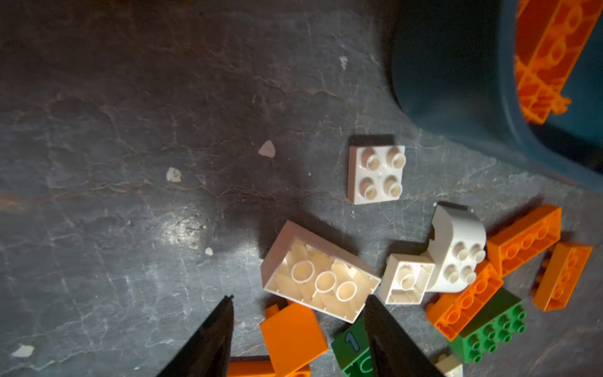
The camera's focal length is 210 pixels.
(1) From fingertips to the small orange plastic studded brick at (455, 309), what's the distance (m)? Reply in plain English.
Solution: The distance separating the small orange plastic studded brick at (455, 309) from the fingertips is 0.154 m.
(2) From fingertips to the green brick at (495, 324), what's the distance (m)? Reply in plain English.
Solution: The distance separating the green brick at (495, 324) from the fingertips is 0.194 m.
